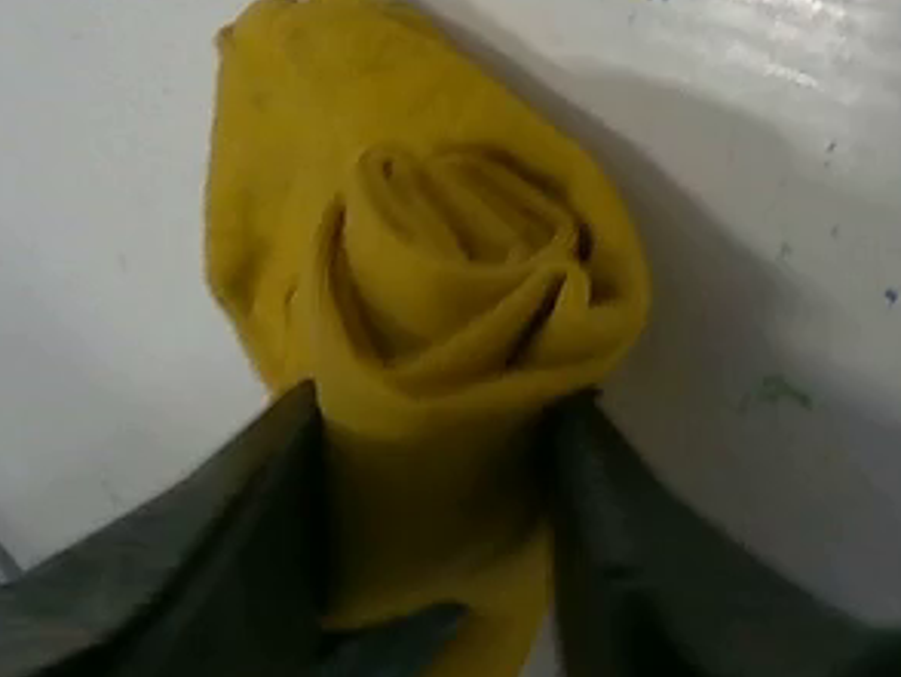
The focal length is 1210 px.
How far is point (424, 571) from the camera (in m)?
0.148
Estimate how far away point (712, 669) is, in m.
0.065
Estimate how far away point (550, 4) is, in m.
0.147
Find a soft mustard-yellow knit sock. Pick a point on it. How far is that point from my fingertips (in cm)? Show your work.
Where the fingertips would meet: at (437, 415), depth ≈ 14.9 cm
Soft mustard-yellow knit sock: at (418, 255), depth ≈ 13.6 cm
Ahead = object depth − fingertip depth = 13.6 − 14.9 = -1.3 cm
Right of the fingertips ≈ -0.2 cm
Down from the fingertips ≈ -2.0 cm
Total distance = √(ahead² + right² + down²) = √((-1.3)² + (-0.2)² + (-2.0)²) = 2.4 cm
